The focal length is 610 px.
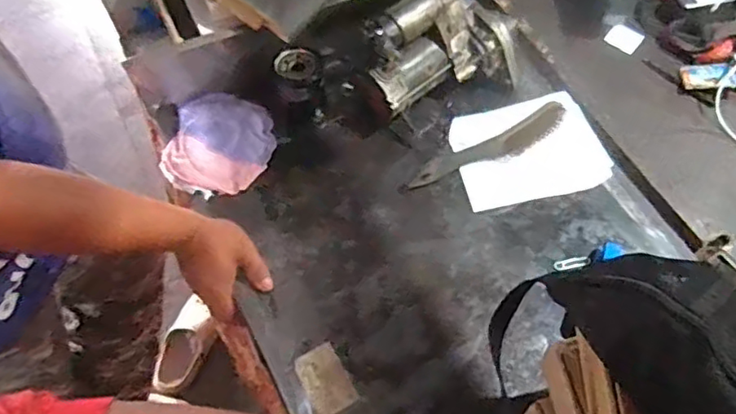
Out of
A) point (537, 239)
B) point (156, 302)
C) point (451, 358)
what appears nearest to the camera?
point (451, 358)

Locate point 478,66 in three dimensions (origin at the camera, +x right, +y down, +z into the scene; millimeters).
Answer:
(160, -200, 841)

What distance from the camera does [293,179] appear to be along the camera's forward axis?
2.709 feet

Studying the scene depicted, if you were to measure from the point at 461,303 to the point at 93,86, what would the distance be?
152.4 centimetres

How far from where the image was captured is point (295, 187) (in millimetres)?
820

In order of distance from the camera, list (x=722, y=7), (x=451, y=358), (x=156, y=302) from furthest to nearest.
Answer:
(x=156, y=302) > (x=722, y=7) > (x=451, y=358)

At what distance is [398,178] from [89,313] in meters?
0.663

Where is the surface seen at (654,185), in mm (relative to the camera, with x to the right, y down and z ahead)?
(394, -29, 790)

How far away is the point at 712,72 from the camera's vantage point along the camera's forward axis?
84.7cm

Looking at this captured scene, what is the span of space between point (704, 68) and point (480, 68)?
349 millimetres

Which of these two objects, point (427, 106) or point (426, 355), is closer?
point (426, 355)

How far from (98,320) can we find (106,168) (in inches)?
32.81

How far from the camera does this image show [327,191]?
2.647ft

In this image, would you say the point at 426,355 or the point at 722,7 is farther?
the point at 722,7

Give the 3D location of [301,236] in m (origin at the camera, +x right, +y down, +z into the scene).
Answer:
(-0.078, 0.036, 0.783)

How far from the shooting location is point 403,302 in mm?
732

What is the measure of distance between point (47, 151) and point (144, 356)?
59.1cm

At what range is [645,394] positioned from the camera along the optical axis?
432 millimetres

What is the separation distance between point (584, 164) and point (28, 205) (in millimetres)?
636

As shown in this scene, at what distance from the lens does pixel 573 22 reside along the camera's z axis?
920mm

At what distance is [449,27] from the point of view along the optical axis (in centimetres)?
80.3

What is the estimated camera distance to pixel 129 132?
1.820 metres

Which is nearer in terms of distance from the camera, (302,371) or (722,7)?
(302,371)
